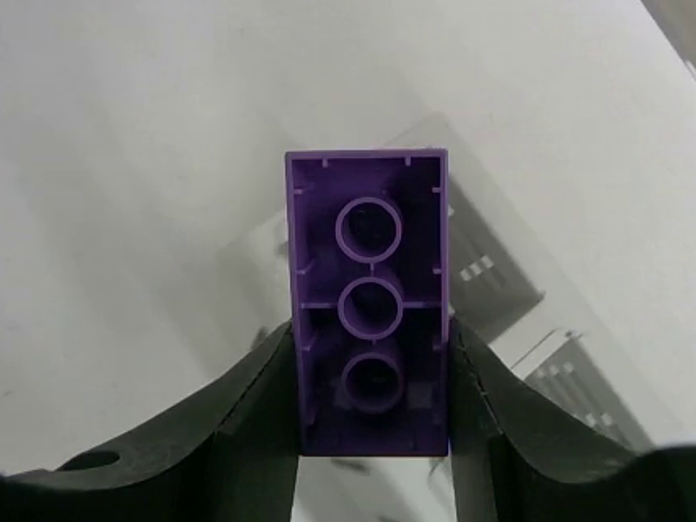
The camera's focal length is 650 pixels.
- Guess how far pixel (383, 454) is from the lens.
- 13.4 centimeters
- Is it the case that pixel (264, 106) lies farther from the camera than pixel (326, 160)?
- Yes
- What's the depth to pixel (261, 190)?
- 37.4 centimeters
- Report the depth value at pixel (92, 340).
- 33.4 centimeters
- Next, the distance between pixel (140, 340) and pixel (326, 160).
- 24.1 centimeters
